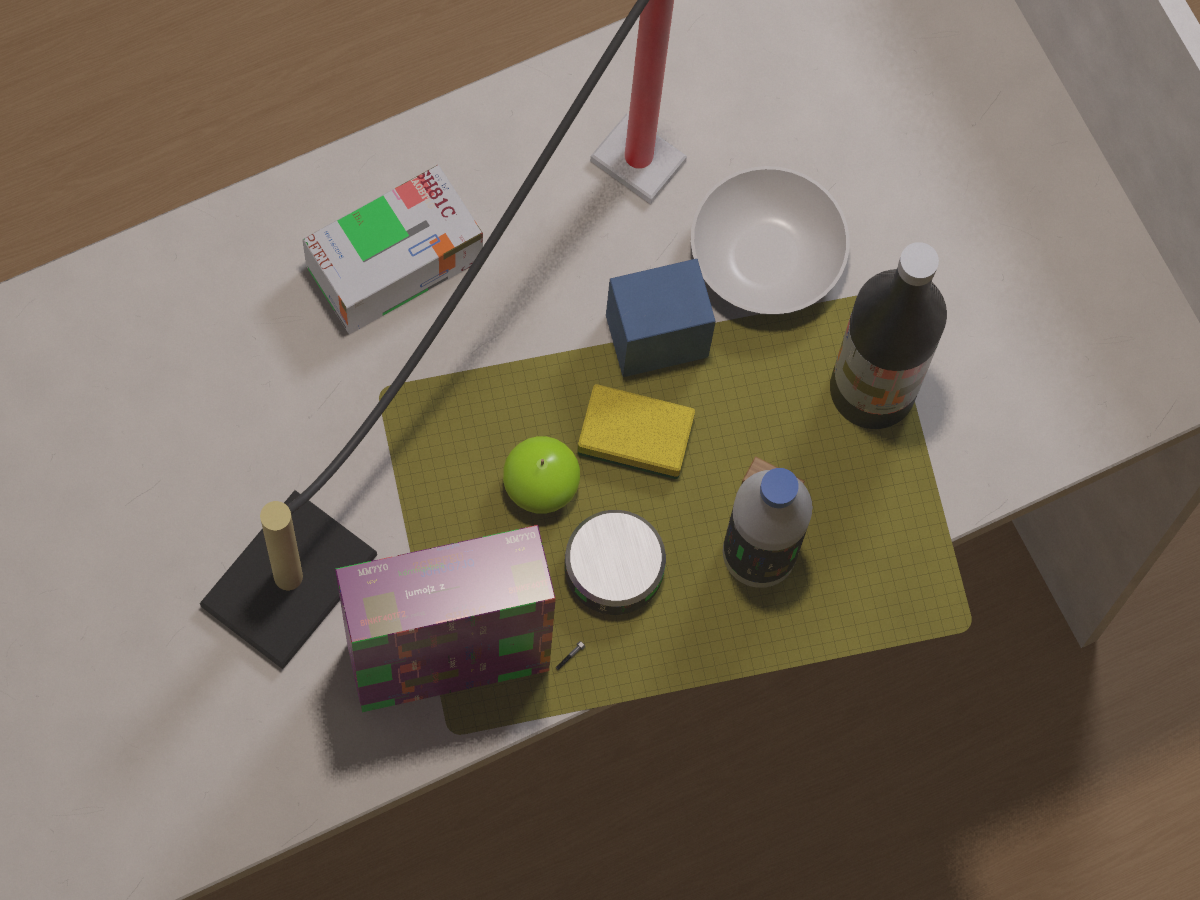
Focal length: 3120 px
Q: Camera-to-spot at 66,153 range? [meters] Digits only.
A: 3.63
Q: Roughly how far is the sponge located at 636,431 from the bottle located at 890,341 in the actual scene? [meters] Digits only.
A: 0.26
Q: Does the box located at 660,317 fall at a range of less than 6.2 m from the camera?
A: yep
